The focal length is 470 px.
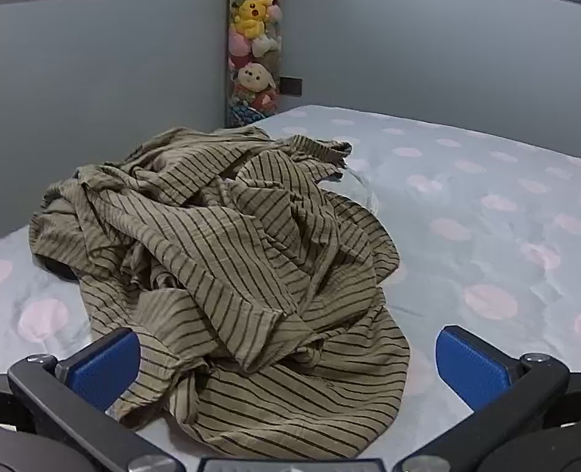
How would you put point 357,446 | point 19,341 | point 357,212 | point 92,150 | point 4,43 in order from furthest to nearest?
point 92,150 > point 4,43 > point 357,212 > point 19,341 > point 357,446

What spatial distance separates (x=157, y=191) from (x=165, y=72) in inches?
43.15

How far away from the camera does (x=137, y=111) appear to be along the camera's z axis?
54.00 inches

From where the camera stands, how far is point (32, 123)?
108.8 centimetres

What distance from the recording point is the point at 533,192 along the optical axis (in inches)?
28.47

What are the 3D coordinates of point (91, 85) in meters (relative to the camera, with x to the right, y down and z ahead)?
(-0.576, -0.431, 1.210)

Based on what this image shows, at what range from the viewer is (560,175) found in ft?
2.657

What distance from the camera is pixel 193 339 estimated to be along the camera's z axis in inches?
13.84

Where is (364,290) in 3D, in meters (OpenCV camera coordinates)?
(0.072, 0.053, 0.447)

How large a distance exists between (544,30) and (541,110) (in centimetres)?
26.8

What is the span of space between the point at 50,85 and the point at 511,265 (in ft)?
3.852

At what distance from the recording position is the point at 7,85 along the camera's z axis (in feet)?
3.252

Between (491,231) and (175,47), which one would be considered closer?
(491,231)

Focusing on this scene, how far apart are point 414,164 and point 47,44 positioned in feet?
3.231

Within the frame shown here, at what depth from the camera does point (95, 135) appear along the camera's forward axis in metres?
1.270

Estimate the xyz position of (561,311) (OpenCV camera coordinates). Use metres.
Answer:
(0.299, 0.086, 0.448)

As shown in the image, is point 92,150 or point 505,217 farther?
point 92,150

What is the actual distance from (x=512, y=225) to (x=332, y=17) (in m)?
1.179

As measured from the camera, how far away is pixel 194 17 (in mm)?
1442

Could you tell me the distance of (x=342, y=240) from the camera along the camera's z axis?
0.484 meters

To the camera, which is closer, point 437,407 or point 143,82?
point 437,407

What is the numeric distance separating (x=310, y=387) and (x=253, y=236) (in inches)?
5.76

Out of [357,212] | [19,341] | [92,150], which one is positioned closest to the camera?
[19,341]
